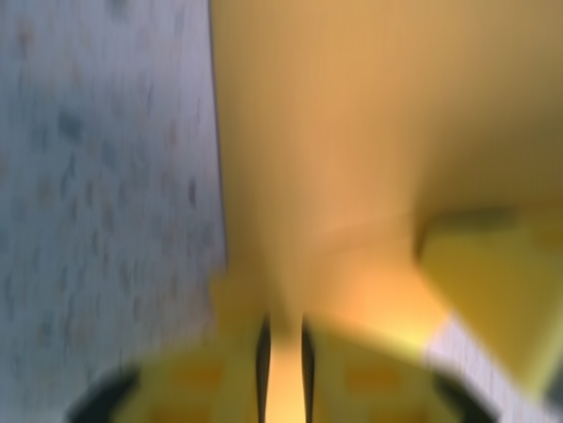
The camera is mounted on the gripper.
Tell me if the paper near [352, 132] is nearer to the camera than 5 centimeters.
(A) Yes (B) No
B
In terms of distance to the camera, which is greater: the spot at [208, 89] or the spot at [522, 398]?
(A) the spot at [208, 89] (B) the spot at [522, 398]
B
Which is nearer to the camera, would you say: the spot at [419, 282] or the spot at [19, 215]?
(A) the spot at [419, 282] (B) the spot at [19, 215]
B
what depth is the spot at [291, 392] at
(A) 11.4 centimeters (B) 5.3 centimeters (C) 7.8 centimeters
A
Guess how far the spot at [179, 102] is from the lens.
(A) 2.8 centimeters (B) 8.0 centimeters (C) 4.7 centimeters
B
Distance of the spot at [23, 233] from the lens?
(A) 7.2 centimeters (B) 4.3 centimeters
A
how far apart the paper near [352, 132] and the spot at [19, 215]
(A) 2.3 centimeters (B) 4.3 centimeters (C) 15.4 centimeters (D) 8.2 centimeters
D
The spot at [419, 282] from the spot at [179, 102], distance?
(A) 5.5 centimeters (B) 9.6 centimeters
B
